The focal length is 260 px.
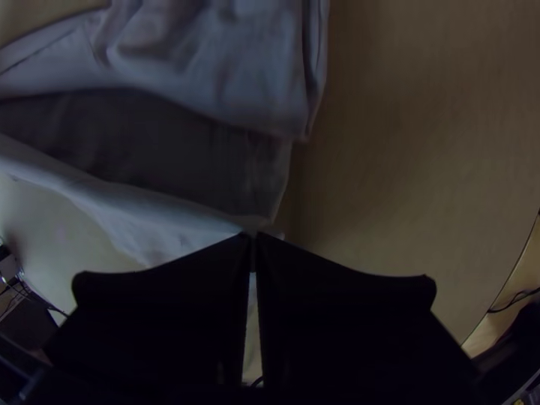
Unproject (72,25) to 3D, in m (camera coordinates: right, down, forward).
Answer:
(-0.185, -0.160, 0.143)

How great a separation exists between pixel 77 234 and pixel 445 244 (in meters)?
0.43

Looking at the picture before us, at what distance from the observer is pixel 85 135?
179mm

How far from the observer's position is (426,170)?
0.20 m

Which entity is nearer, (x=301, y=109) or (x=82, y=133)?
(x=301, y=109)

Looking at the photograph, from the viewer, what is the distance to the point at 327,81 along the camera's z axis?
17.5cm

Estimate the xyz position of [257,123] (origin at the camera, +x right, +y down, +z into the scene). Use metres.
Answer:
(-0.008, -0.051, 0.161)

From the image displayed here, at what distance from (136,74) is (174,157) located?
0.07m

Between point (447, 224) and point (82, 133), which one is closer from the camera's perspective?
point (82, 133)

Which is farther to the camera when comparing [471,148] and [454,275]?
[454,275]

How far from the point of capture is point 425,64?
158mm

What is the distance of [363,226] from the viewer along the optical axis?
22.2 cm

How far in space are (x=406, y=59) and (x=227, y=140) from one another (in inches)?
6.10

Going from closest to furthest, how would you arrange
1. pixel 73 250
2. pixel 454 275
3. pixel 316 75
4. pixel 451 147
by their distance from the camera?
pixel 316 75 → pixel 451 147 → pixel 454 275 → pixel 73 250

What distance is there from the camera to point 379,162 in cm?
19.7

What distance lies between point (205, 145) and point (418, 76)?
0.583ft

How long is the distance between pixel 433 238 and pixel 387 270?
0.190 ft

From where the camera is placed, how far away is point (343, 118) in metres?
0.18

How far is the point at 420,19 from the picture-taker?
0.14 m

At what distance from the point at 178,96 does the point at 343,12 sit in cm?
14.0

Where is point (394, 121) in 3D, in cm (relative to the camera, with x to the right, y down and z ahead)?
(10.0, -6.2, 18.2)

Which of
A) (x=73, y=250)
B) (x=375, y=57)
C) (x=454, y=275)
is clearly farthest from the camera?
(x=73, y=250)

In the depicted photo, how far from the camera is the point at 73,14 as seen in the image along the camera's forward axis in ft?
0.49
